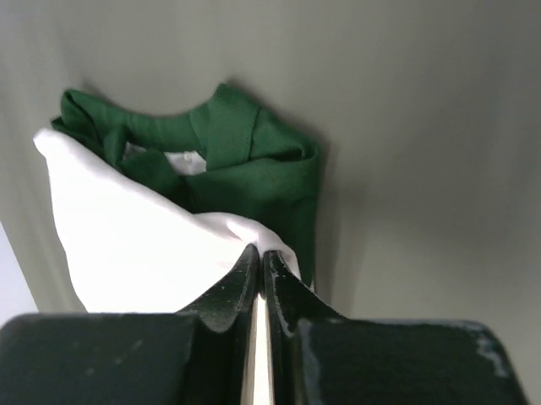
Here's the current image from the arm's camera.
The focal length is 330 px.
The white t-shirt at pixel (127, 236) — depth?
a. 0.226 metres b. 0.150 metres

a. 0.226 metres

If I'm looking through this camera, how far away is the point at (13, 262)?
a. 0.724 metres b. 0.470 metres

a. 0.724 metres

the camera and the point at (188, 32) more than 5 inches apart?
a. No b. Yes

b. Yes

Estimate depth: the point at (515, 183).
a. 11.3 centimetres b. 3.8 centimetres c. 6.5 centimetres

a. 11.3 centimetres

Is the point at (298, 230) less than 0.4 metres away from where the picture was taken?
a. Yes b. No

a. Yes

